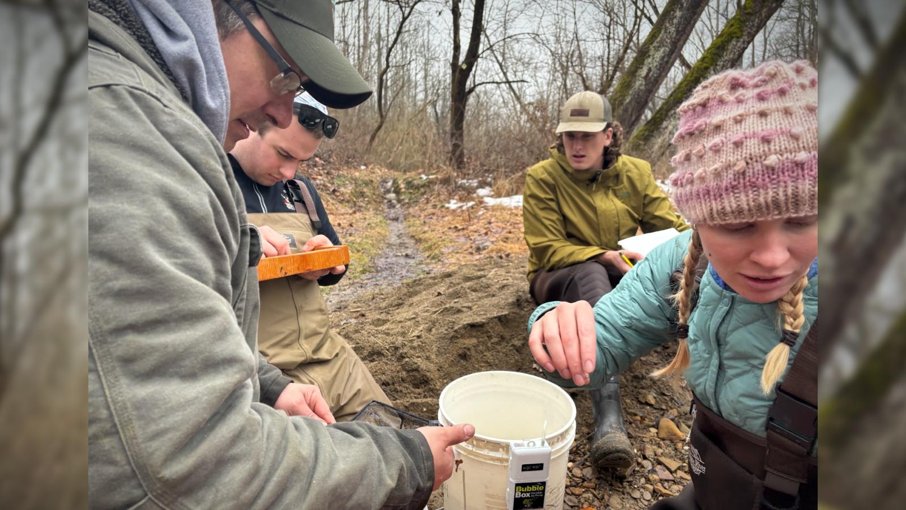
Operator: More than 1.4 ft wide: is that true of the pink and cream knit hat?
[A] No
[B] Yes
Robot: [A]
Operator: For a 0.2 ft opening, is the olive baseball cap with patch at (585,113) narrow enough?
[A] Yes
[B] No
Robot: [B]
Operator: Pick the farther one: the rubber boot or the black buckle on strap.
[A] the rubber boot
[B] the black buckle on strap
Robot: [A]
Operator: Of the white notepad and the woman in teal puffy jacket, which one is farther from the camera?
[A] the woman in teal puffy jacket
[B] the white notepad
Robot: [B]
